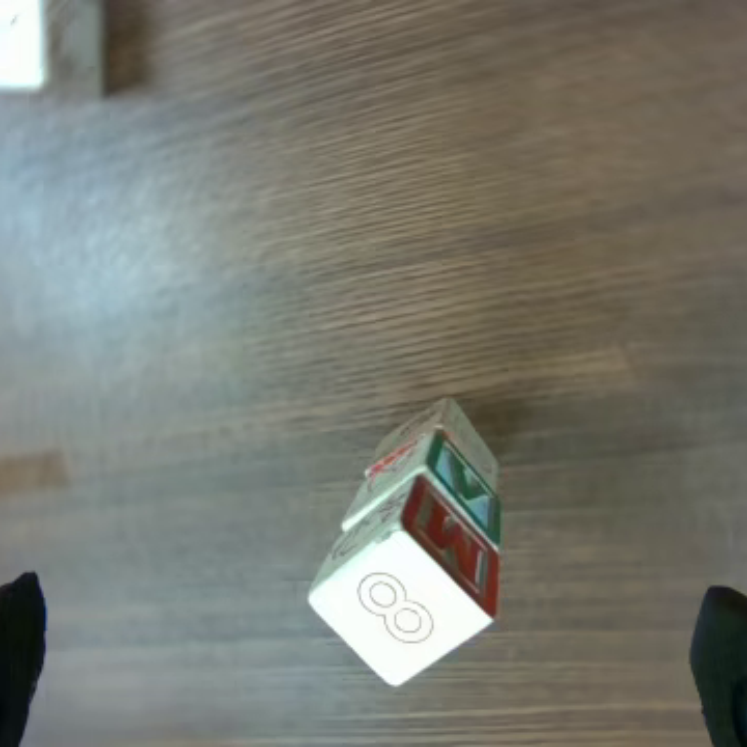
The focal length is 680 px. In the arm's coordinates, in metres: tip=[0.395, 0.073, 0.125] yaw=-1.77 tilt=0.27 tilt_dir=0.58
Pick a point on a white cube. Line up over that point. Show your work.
White cube: at (405, 590)
Where the gripper would land: (447, 383)
Error right in the image: about 0.000 m
Error up in the image: about -0.025 m
Image right, in the arm's axes = (cos(yaw), sin(yaw)) = (cos(-1.77), sin(-1.77)) = (-0.198, -0.980)
Image up, in the arm's axes = (-sin(yaw), cos(yaw)) = (0.980, -0.198)
Move = error right * image right + error up * image up = 0.000 * (-0.198, -0.980) + (-0.025) * (0.980, -0.198) = (-0.025, 0.005) m
New position = tip + move = (0.395, 0.073) + (-0.025, 0.005) = (0.370, 0.078) m
Length of the move = sqrt((-0.025)^2 + 0.005^2) = 0.025 m
Lined up before moving (within 0.02 m)? 0.025 >= 0.02, so no
